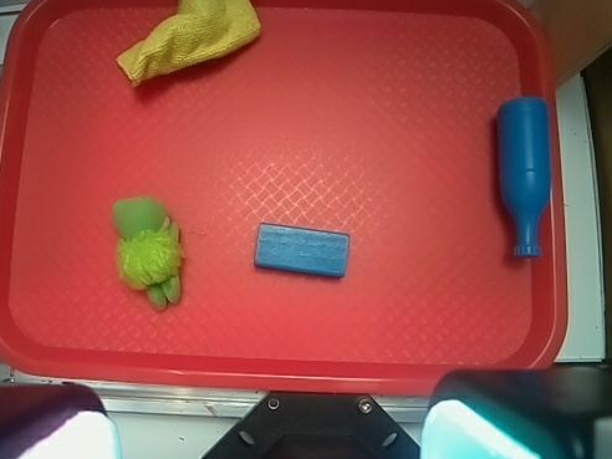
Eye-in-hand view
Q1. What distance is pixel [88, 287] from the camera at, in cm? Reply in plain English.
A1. Estimated at 28.2 centimetres.

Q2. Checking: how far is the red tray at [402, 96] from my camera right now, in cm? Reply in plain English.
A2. Close to 33.3 centimetres.

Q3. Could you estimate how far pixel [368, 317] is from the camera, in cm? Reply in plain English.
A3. 30.0 centimetres or so.

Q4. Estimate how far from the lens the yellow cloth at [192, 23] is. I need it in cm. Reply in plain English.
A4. 30.2 centimetres, roughly.

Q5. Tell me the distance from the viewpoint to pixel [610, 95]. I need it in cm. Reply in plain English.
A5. Maybe 32.7 centimetres.

